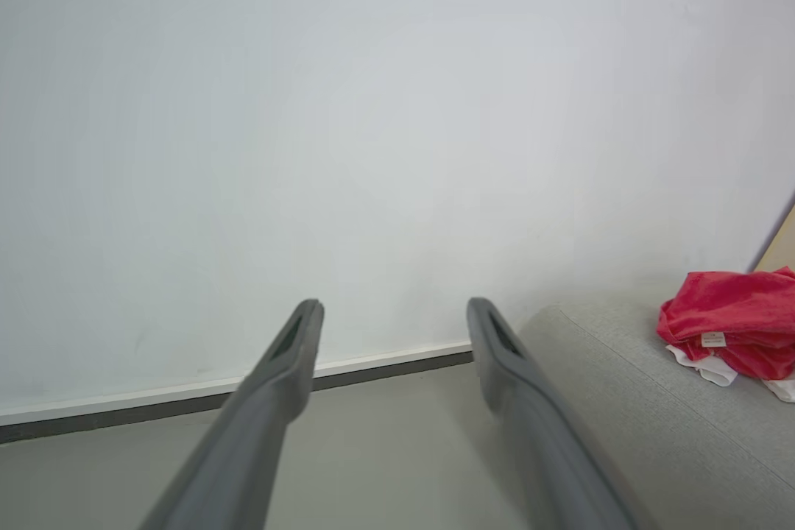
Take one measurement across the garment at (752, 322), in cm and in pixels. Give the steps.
Physical size ~ 13.0 cm
Endpoints: (750, 273), (756, 378)
Size in pixels = sqrt((756 - 750)**2 + (378 - 273)**2) = 105 px
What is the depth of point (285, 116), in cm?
50.4
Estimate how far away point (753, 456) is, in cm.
36.4
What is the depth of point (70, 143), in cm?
42.3
